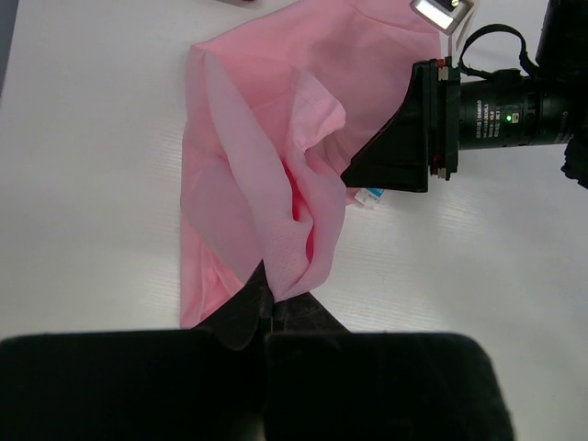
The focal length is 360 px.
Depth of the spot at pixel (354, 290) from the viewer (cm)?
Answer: 41.3cm
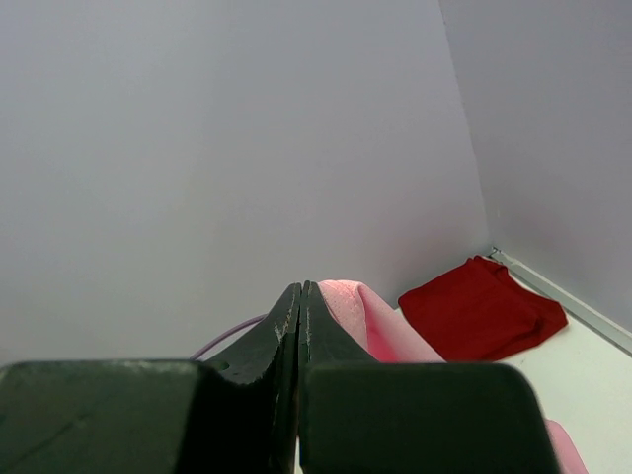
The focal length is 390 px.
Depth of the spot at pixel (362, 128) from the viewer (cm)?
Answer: 71.2cm
